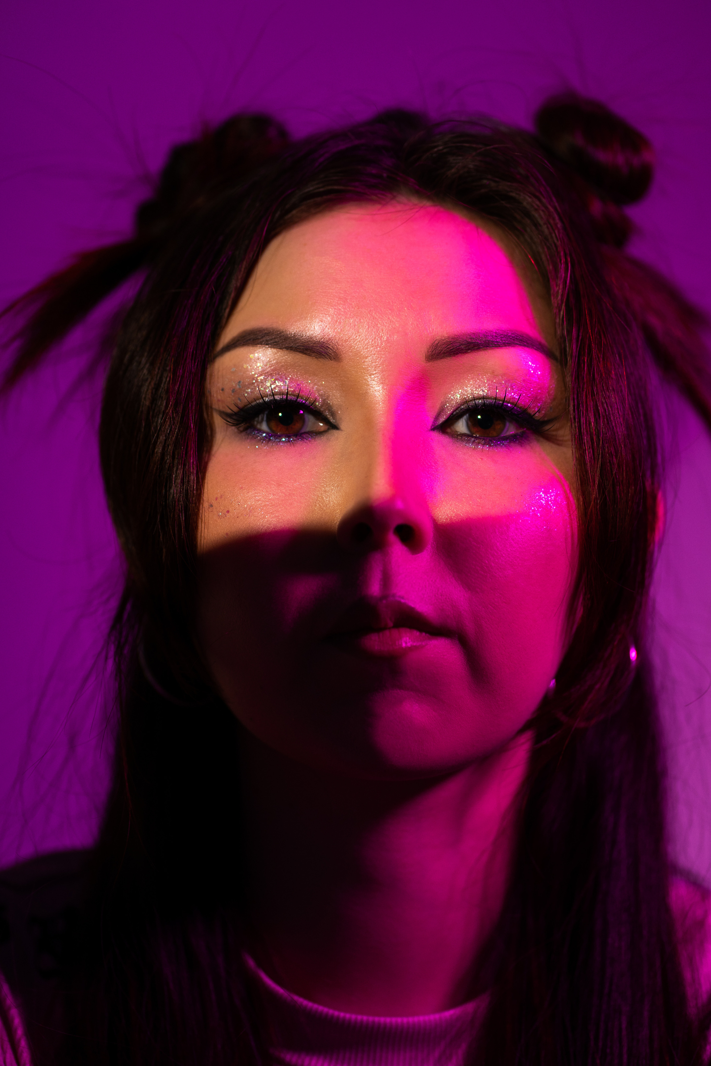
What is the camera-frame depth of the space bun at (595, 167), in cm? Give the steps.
Opposite edges: (544, 102), (629, 238)
Real size parallel to the image plane ~ 5.5 cm
Size in the image = sqrt((629 - 544)**2 + (238 - 102)**2) = 160 px
Focal length ~ 2510 px
Distance from the camera = focal length * real size / size in the image = 2510 * 5.5 / 160 = 86.3 cm
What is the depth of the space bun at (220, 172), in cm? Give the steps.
Opposite edges: (134, 233), (286, 129)
Real size parallel to the image plane ~ 6.3 cm
Size in the image = sqrt((286 - 134)**2 + (233 - 129)**2) = 184 px
Distance from the camera = focal length * real size / size in the image = 2510 * 6.3 / 184 = 85.9 cm
